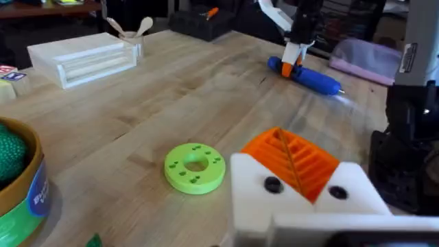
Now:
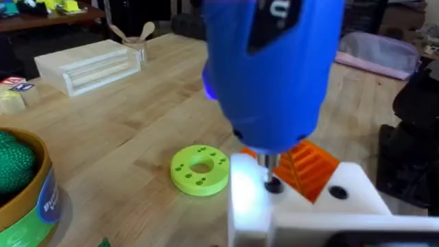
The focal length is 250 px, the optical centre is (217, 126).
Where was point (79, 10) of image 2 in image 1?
[74, 2]
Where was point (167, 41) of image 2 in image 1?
[164, 38]
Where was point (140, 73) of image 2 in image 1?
[136, 68]
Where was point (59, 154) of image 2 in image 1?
[50, 146]
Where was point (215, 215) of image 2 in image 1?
[208, 214]
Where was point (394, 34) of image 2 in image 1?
[387, 43]
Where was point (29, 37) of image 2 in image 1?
[21, 26]
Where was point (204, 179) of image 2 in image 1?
[198, 177]
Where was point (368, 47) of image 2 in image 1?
[363, 54]
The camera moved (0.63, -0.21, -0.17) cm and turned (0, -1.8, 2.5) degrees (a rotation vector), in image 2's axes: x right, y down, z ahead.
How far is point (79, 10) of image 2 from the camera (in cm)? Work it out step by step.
Same point in image 1: (74, 2)
Lens distortion: small
Without the rotation = (74, 2) rotated by (0, 1.8, -2.5) degrees = (79, 10)
Parallax in x = 79 - 79 = 0 px, too small to triangulate
Depth by eye ~ 140.9 cm
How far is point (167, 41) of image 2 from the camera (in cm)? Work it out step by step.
Same point in image 1: (164, 38)
Lens distortion: small
Without the rotation = (164, 38) rotated by (0, 1.8, -2.5) degrees = (168, 41)
Parallax in x = 168 - 167 = 1 px, too small to triangulate
Depth by eye ~ 83.9 cm
